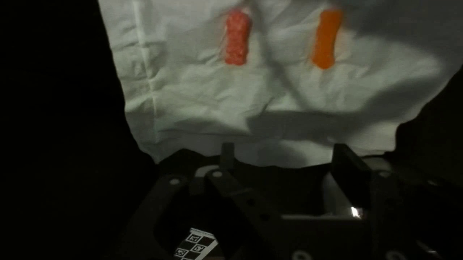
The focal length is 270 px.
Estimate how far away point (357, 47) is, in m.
0.15
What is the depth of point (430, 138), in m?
0.20
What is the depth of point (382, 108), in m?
0.18
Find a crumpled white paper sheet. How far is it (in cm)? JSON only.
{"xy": [195, 82], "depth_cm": 17.2}
